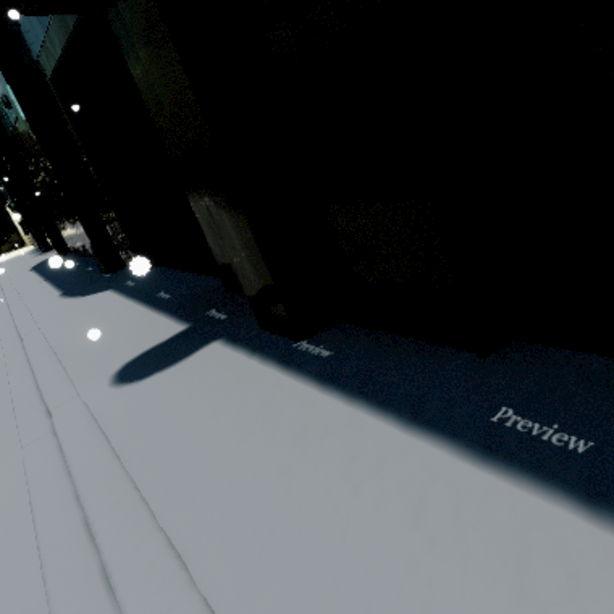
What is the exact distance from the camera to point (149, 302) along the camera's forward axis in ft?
31.0

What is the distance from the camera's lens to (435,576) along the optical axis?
2.48 m

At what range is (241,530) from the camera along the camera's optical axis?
329 cm

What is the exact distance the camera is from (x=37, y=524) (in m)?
4.62

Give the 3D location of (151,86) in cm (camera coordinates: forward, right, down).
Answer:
(668, -199, -287)

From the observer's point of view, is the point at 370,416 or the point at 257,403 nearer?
the point at 370,416

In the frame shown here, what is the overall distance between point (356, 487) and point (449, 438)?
65 cm

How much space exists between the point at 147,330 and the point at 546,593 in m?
6.68

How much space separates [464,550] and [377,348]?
7.53ft

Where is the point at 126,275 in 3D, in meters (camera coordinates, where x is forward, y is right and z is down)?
(12.83, -4.25, -0.80)

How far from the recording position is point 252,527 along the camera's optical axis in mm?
3276

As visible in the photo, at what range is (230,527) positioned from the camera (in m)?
3.35

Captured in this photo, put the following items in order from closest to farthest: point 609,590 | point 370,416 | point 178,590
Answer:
point 609,590
point 178,590
point 370,416

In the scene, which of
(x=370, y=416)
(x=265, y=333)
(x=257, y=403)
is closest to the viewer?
(x=370, y=416)

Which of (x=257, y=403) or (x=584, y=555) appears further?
(x=257, y=403)

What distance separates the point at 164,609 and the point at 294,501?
86cm

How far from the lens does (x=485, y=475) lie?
9.44 ft

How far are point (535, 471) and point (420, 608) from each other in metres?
0.93

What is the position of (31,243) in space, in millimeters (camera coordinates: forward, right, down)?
(35565, -17886, -4342)

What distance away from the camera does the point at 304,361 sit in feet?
16.4

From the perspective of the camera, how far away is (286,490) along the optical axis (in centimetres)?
345

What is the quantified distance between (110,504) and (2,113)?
20.1 m
